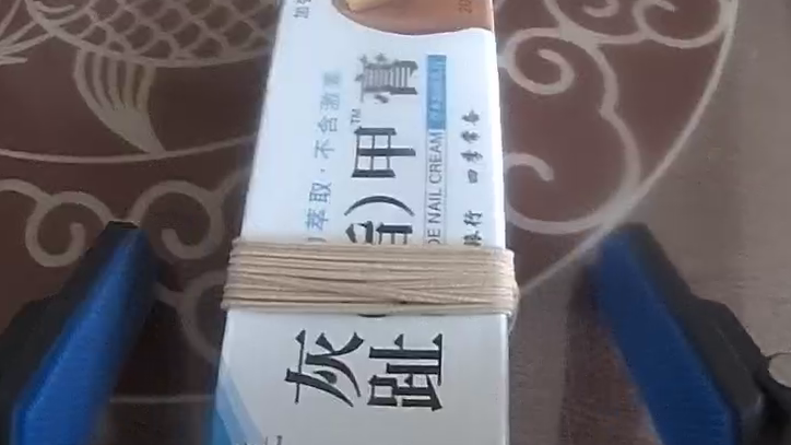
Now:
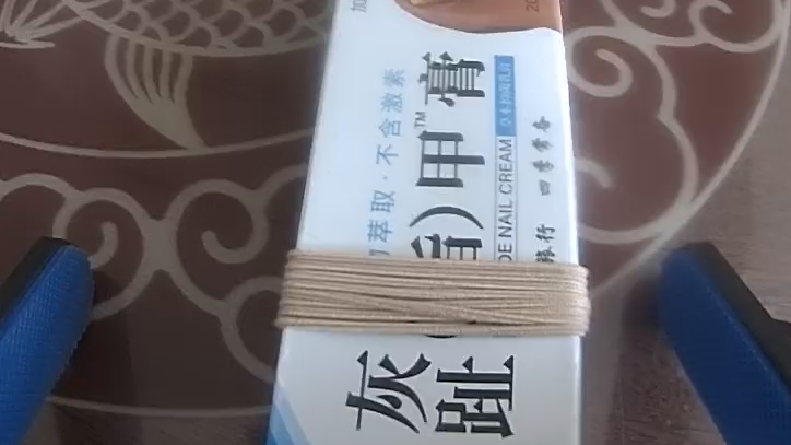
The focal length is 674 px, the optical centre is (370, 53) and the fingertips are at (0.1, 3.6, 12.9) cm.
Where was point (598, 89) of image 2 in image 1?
[539, 87]
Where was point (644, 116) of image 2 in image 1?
[585, 111]
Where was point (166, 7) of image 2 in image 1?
[130, 21]
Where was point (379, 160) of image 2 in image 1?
[317, 154]
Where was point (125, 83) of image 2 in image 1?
[92, 94]
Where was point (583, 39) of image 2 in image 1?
[526, 40]
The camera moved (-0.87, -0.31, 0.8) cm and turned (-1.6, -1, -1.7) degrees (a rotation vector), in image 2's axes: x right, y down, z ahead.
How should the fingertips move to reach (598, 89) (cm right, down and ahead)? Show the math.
In image 1: (539, 87)
Lens distortion: too large to triangulate
Depth: about 14.0 cm
Right of the camera: about 4.9 cm
Down from the camera: about 0.8 cm
Offset = (right, down, depth) - fingertips = (4.9, 0.8, 14.0) - (0.1, 3.6, 12.9) = (4.8, -2.8, 1.1) cm
Would the fingertips close on that exact spot? no
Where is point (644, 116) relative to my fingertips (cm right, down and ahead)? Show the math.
In image 1: (585, 111)
Lens distortion: too large to triangulate
Depth: about 13.6 cm
Right of the camera: about 5.9 cm
Down from the camera: about 1.4 cm
Offset = (right, down, depth) - fingertips = (5.9, 1.4, 13.6) - (0.1, 3.6, 12.9) = (5.8, -2.2, 0.7) cm
Would the fingertips close on that exact spot? no
